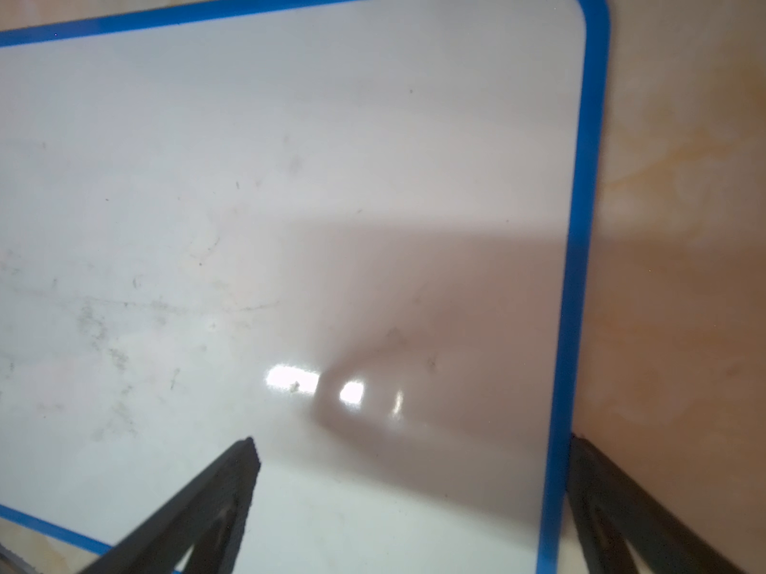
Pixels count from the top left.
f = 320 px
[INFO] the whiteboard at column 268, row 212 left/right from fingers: Left 5.2 cm
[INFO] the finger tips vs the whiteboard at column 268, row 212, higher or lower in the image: Lower
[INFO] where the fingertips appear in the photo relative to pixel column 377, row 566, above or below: Above
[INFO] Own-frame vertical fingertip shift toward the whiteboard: Up
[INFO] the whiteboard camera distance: 12.2 cm
